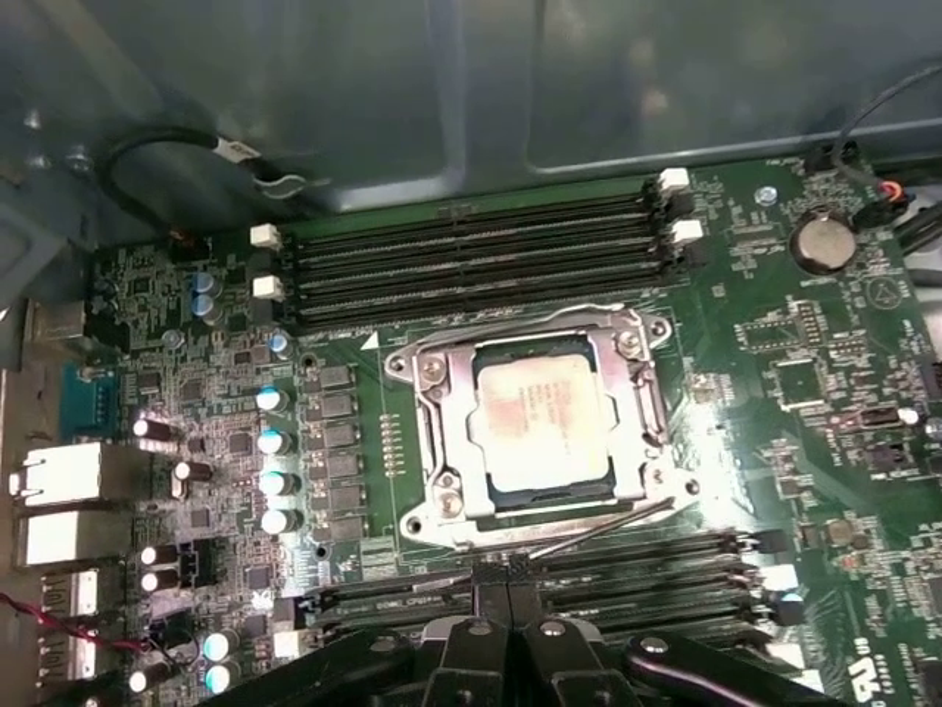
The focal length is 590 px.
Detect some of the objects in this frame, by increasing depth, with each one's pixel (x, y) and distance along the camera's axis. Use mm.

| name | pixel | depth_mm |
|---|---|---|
| red wire | [47, 620] | 156 |
| silver cylindrical capacitor | [143, 679] | 176 |
| silver cylindrical capacitor | [220, 678] | 178 |
| silver cylindrical capacitor | [217, 647] | 181 |
| silver cylindrical capacitor | [153, 581] | 182 |
| silver cylindrical capacitor | [150, 556] | 184 |
| silver cylindrical capacitor | [274, 522] | 190 |
| silver cylindrical capacitor | [186, 470] | 191 |
| silver cylindrical capacitor | [271, 483] | 192 |
| silver cylindrical capacitor | [143, 429] | 195 |
| silver cylindrical capacitor | [270, 442] | 196 |
| black cable | [262, 171] | 198 |
| silver cylindrical capacitor | [268, 398] | 200 |
| green motherboard | [798, 401] | 202 |
| silver cylindrical capacitor | [280, 342] | 204 |
| black cable | [858, 176] | 206 |
| silver cylindrical capacitor | [203, 307] | 208 |
| silver cylindrical capacitor | [203, 283] | 211 |
| black memory slot | [446, 226] | 219 |

